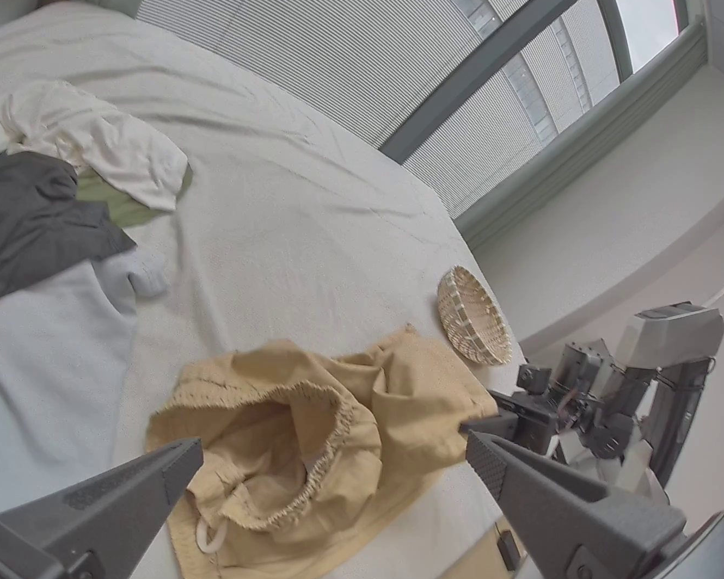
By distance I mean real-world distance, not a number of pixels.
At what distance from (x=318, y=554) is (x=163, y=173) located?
1.573 ft

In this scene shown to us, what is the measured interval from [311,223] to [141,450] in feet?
1.445

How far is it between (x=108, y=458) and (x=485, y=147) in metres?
1.917

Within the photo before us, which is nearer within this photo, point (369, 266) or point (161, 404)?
point (161, 404)

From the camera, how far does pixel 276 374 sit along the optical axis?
239 mm

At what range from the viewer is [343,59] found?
3.385 ft

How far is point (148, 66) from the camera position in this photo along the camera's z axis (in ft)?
1.418

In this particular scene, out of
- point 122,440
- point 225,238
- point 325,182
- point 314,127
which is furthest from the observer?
point 314,127

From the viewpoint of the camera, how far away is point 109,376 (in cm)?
17.2

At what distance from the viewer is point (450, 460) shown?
0.244m

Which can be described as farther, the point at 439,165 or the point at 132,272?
the point at 439,165

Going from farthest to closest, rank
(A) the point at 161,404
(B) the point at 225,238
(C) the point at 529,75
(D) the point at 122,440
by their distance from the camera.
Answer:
(C) the point at 529,75 → (B) the point at 225,238 → (A) the point at 161,404 → (D) the point at 122,440

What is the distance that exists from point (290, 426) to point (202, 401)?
100mm

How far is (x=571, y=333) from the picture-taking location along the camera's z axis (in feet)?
6.579

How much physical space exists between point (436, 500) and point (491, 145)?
1.759 m

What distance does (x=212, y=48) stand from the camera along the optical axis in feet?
2.611

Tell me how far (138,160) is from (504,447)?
0.444 meters

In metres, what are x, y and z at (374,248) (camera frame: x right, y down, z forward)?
(0.028, -0.091, 0.634)

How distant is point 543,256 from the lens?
181.9 centimetres

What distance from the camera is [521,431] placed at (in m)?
0.282

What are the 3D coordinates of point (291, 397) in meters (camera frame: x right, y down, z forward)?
(-0.055, 0.087, 0.213)

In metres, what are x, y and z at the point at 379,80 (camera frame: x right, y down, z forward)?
(0.106, -0.984, 1.163)

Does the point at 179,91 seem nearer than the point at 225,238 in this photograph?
No
